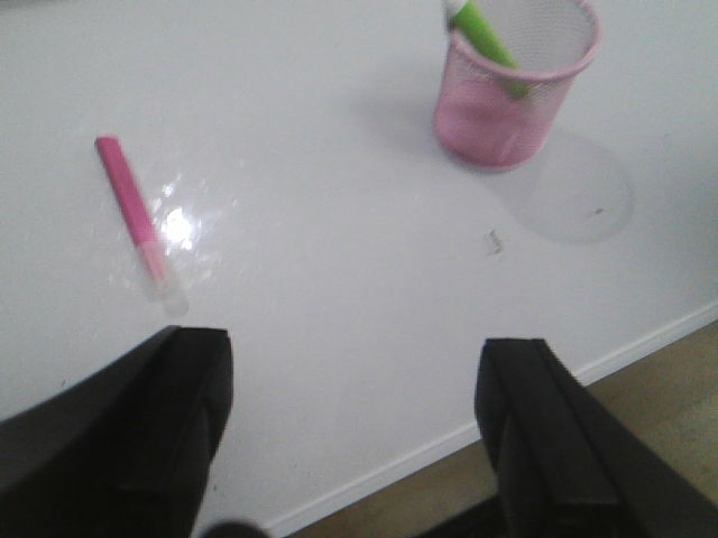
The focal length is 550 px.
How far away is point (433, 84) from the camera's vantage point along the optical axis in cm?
41.8

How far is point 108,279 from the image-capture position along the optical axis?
1.133 ft

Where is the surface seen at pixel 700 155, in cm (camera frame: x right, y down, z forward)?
(24.1, -6.3, 39.2)

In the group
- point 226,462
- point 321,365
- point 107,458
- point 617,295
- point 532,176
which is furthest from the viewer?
point 532,176

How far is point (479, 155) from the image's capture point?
374 mm

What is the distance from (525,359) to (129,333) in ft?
0.937

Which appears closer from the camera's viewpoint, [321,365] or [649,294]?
[321,365]

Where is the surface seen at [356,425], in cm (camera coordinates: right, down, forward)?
(-0.2, 10.2, 31.0)

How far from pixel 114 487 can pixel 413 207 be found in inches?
12.27

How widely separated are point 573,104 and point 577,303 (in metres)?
0.157

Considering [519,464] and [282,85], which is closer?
[519,464]

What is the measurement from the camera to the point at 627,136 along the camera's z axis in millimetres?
399

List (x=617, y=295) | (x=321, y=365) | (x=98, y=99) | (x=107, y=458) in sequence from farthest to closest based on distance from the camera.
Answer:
(x=98, y=99) → (x=617, y=295) → (x=321, y=365) → (x=107, y=458)

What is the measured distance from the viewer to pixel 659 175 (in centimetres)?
38.4

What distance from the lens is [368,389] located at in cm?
31.9

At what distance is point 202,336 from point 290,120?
0.314 m

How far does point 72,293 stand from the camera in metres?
0.341

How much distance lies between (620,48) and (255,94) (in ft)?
0.943

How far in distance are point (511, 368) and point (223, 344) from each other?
5.4 cm

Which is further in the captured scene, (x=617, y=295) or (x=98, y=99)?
(x=98, y=99)

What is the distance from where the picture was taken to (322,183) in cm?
37.8

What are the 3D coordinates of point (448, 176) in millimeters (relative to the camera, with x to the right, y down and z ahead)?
(61, -47, 382)

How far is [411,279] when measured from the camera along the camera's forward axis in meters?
0.348
